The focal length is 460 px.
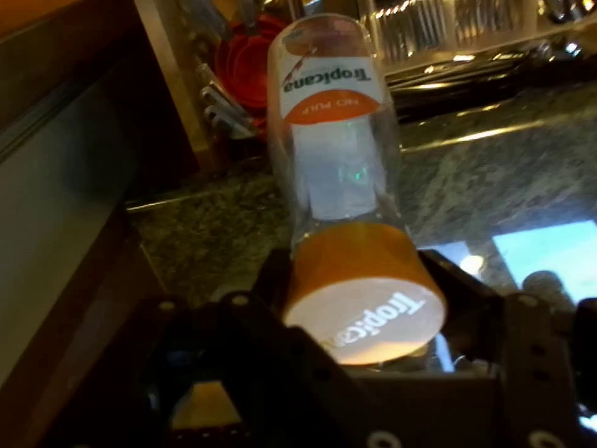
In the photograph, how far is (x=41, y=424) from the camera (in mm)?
328

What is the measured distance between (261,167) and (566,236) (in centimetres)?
28.2

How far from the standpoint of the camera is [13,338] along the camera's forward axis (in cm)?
31.9

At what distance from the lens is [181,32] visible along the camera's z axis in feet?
1.52

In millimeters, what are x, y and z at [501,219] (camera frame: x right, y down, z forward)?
(178, -4, 417)

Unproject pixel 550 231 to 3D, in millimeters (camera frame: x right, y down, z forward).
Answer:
(223, 6, 425)

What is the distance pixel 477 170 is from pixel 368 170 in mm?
258

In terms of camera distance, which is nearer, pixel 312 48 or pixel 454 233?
pixel 312 48

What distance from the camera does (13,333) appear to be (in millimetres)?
320

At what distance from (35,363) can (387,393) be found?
0.34 m

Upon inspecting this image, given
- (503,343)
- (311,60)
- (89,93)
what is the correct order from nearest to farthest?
1. (503,343)
2. (311,60)
3. (89,93)

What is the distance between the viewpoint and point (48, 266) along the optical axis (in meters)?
0.37

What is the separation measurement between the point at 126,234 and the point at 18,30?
21.7cm

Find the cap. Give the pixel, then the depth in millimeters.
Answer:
[361,312], 137 millimeters

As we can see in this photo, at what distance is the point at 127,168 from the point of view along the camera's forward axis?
20.65 inches

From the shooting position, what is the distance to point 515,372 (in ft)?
0.30

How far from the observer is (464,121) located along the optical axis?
0.38 metres

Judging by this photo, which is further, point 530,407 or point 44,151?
point 44,151
